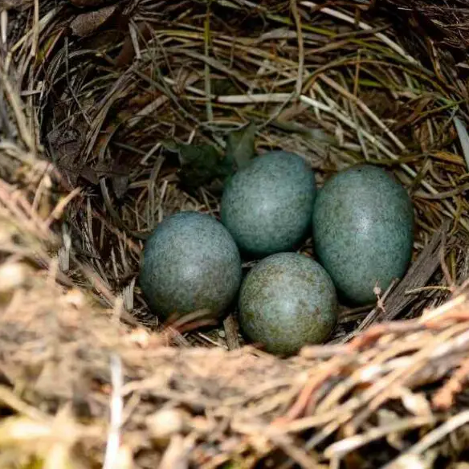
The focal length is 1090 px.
Let me know the length of the egg cluster at (272, 237). Round it. -> 6 cm
will need to grip the speckled egg at (363, 230), how wide is it
Round it. -> 2 cm
